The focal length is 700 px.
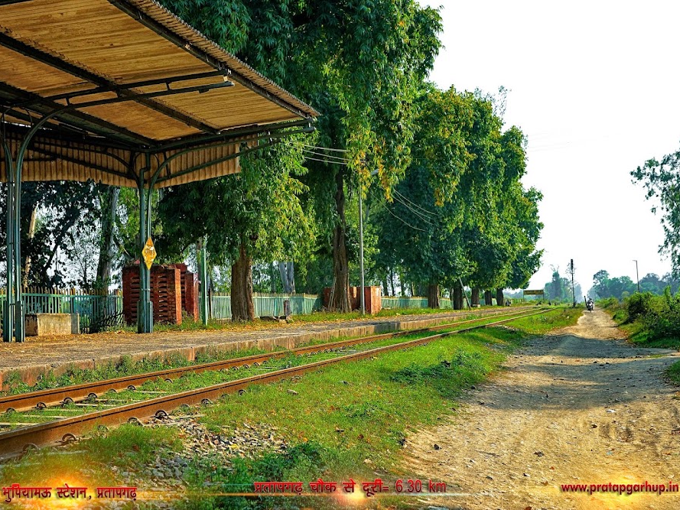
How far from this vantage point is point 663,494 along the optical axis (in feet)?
20.8

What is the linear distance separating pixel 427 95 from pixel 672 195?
29521 millimetres

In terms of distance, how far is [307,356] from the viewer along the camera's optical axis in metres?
14.7

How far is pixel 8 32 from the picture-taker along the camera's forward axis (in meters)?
11.7

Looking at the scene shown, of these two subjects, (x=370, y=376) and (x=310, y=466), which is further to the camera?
(x=370, y=376)

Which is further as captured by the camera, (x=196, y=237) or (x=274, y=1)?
(x=196, y=237)

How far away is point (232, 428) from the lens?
6.77 metres

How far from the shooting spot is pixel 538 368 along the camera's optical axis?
16435 mm

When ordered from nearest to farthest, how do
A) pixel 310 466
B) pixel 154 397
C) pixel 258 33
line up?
pixel 310 466 < pixel 154 397 < pixel 258 33

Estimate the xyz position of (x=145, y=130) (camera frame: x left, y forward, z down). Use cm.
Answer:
(505, 1813, -324)

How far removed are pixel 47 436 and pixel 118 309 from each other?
21.2 meters

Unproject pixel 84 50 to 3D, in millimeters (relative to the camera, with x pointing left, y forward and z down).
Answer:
(4614, 12604, -3703)

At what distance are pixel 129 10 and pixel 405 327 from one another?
66.5 ft

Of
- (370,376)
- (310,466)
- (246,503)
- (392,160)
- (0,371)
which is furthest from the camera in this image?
(392,160)

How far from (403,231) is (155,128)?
31.8 m

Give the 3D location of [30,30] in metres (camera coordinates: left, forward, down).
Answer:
(5.17, 11.66, -3.74)

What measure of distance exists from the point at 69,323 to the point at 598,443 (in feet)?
52.3

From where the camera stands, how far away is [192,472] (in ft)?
17.1

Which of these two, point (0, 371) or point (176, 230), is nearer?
point (0, 371)

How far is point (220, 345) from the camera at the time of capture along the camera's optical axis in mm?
15260

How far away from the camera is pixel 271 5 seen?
19961mm

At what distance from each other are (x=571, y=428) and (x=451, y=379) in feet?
11.7

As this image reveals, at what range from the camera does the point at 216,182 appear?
80.6ft
